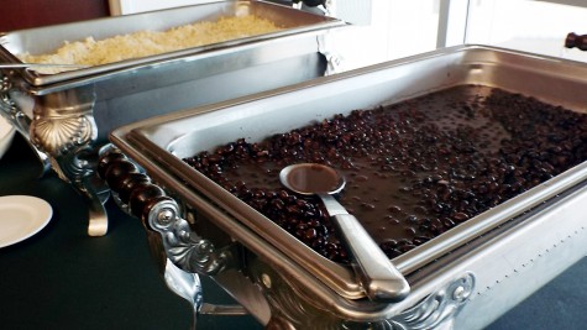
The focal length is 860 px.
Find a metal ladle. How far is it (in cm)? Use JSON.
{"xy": [350, 231], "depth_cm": 118.6}
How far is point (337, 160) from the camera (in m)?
1.748
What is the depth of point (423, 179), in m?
1.668
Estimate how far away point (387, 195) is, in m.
1.616
